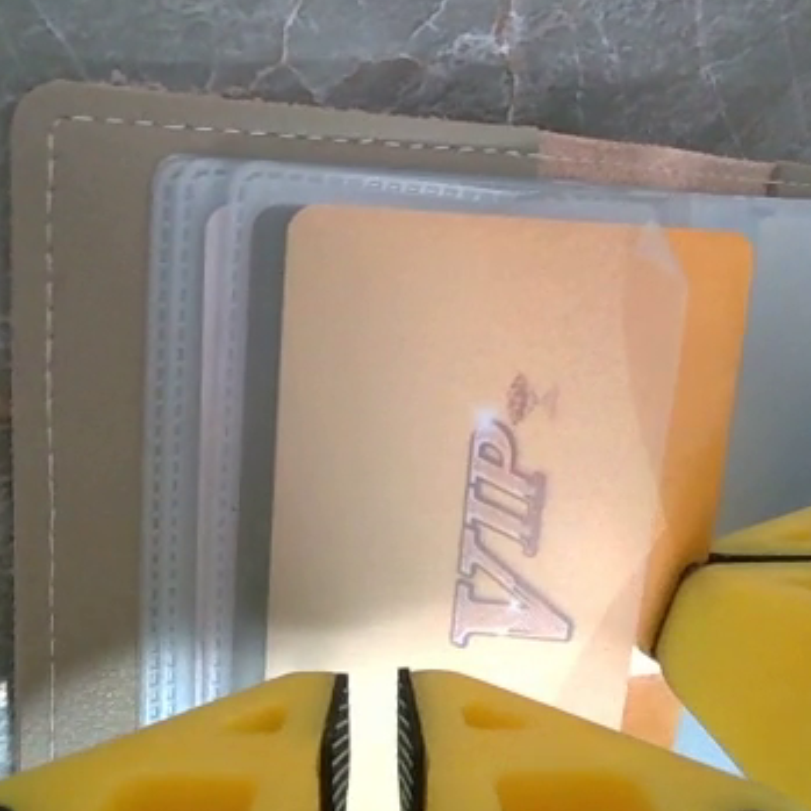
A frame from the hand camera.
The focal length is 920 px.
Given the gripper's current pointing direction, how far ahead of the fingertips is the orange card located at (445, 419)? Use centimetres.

1.7

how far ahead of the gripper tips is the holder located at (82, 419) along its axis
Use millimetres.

15

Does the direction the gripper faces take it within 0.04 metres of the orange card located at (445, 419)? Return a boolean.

true

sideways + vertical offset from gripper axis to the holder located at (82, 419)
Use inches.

left: 1.2, up: 1.0

